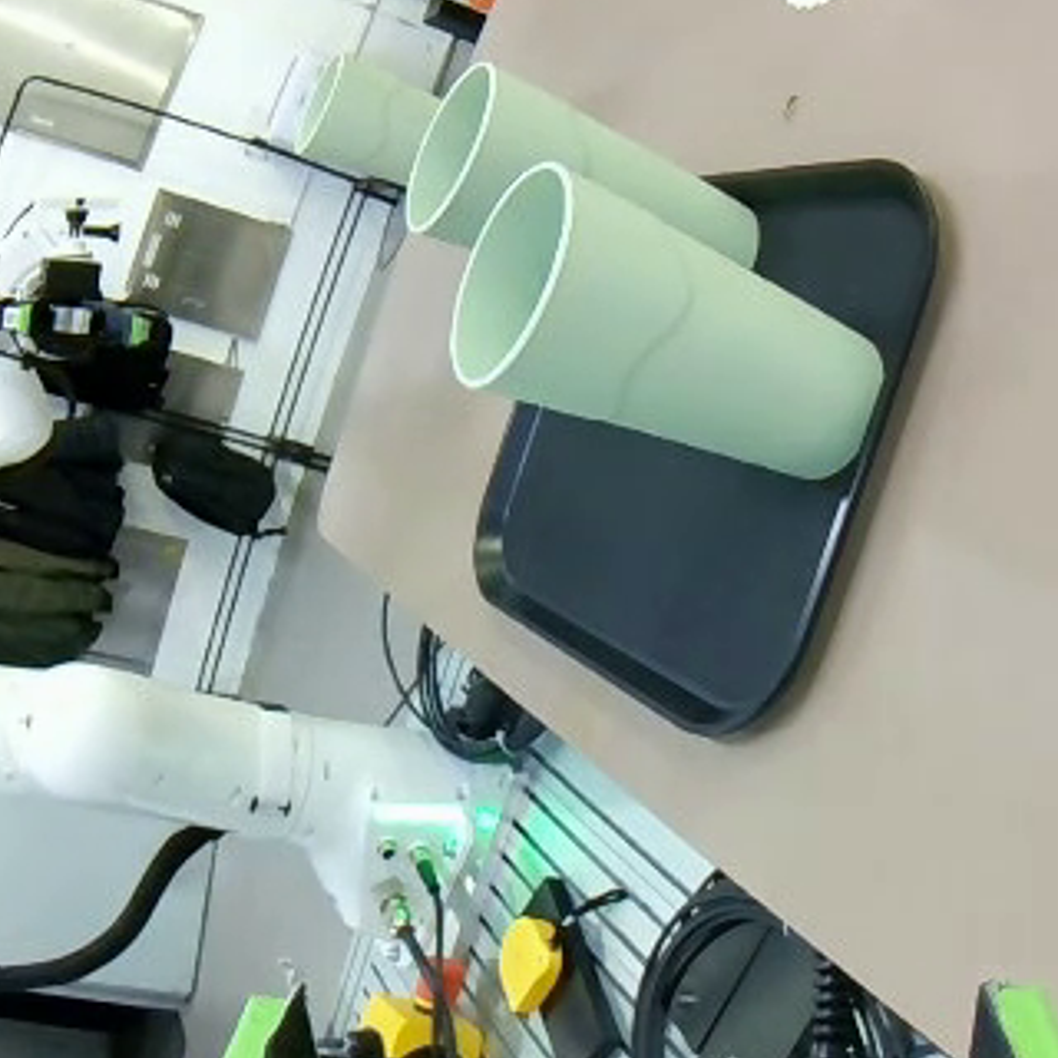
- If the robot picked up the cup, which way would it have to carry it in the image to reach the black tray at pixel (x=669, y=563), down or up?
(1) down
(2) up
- 1
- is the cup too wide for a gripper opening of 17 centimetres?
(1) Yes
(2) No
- 2
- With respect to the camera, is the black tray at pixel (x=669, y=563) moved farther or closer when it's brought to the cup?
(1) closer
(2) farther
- 1
